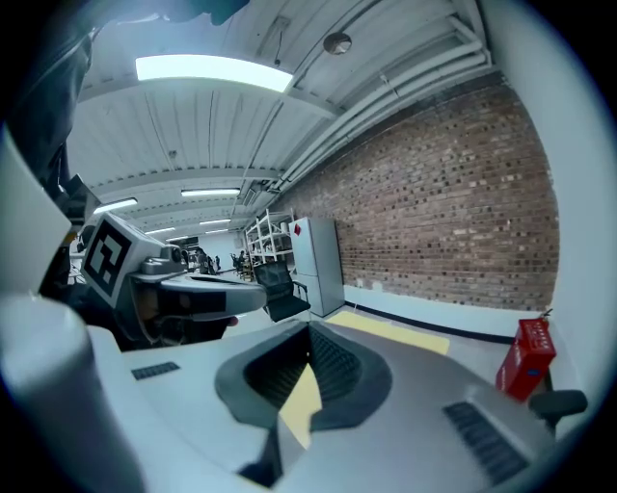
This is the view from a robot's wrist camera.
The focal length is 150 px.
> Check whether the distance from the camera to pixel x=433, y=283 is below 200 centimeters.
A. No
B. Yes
B. Yes
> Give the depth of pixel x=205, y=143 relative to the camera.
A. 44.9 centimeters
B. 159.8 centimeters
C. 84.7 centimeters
B. 159.8 centimeters
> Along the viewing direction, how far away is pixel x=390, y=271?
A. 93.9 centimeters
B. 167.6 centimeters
B. 167.6 centimeters
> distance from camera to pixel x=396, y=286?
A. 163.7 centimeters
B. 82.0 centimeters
A. 163.7 centimeters
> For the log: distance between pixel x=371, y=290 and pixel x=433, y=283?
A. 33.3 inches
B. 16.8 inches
A. 33.3 inches
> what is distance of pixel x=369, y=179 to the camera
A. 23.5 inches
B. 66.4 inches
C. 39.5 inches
B. 66.4 inches
